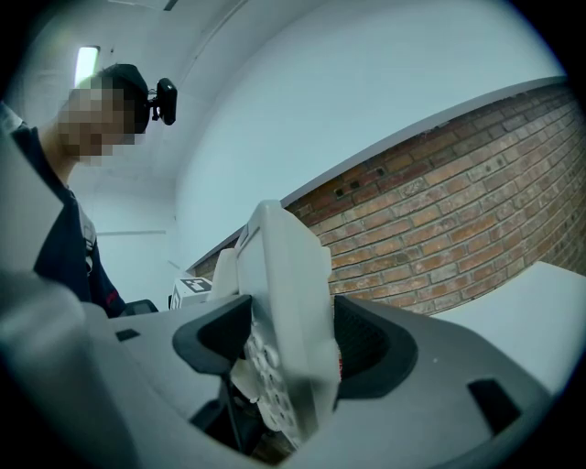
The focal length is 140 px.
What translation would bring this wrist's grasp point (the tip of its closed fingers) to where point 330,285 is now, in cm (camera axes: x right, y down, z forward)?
(19.6, 21.2, 52.9)

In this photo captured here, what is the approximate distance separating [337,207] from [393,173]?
278mm

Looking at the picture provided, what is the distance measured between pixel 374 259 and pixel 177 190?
9.689 feet

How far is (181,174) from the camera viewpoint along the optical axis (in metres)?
1.829

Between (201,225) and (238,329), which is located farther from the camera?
(201,225)

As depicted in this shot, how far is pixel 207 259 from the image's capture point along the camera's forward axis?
150.1cm

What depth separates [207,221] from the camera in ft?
3.669

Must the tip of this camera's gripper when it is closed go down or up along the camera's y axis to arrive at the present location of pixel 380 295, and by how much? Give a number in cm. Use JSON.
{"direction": "down", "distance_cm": 22.1}

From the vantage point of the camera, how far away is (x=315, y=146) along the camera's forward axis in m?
0.506

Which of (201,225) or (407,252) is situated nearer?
(407,252)

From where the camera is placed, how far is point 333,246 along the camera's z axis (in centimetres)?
62.8

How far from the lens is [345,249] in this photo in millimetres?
595

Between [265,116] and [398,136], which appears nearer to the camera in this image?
[398,136]

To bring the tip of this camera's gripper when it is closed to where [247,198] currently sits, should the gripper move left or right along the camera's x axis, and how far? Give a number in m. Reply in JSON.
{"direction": "left", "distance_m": 0.248}

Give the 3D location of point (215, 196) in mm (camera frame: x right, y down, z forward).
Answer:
(-616, -277, 1018)

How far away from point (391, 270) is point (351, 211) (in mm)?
301

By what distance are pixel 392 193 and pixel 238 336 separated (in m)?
0.627

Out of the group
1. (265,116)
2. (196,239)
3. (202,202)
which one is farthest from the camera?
(196,239)

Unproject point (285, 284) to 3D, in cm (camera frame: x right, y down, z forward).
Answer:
(-0.4, 2.8, 7.0)

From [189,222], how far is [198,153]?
2.758 feet

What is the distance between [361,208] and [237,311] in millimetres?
596

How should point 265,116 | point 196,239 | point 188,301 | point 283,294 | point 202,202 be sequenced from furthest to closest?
point 196,239
point 202,202
point 265,116
point 188,301
point 283,294

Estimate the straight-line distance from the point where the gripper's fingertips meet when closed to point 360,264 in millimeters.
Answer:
548

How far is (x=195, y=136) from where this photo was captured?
4.866ft

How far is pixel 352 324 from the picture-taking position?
0.211 ft

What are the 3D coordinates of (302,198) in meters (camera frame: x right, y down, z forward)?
(0.055, -0.171, 0.716)

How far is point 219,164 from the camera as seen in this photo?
988 millimetres
